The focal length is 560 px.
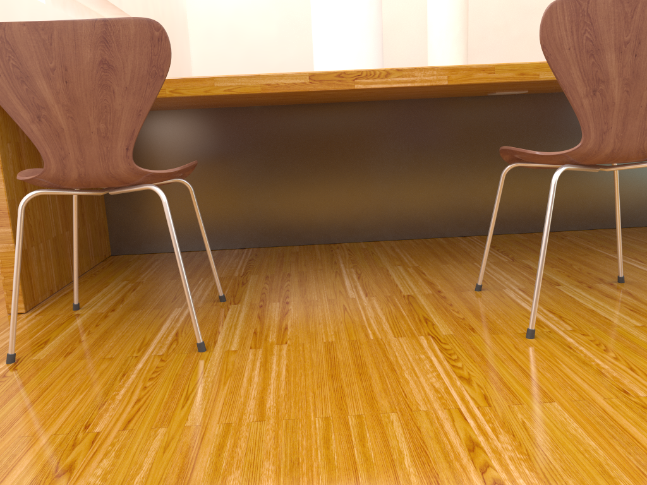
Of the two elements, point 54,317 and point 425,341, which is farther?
point 54,317

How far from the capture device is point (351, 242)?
7.50 feet

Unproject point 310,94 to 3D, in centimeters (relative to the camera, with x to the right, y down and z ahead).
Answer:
(-4, -42, 159)

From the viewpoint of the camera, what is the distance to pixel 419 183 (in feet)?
7.38

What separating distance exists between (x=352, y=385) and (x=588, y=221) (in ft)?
5.56

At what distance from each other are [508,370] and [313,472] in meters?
0.47

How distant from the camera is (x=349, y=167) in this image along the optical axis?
7.30 ft

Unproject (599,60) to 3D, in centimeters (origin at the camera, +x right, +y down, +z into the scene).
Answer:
(54, -36, 111)

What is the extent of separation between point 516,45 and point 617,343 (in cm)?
728

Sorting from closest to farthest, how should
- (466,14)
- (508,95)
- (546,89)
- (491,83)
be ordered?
(491,83) → (546,89) → (508,95) → (466,14)

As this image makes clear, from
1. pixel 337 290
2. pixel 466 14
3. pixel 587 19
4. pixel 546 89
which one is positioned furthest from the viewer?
pixel 466 14

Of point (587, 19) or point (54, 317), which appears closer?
point (587, 19)

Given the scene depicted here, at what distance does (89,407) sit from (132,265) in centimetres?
113

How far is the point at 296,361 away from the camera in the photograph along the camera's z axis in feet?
3.74

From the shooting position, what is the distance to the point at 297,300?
1550 mm

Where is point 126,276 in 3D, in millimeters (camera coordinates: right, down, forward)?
(-670, 115, 1907)

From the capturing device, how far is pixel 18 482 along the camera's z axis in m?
0.78

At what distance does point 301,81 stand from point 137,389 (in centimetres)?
85

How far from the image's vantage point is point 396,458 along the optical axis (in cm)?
79

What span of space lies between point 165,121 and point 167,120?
0.01 meters

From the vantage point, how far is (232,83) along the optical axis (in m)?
1.45

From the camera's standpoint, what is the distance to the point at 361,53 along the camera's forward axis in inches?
127

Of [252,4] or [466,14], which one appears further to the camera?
[252,4]
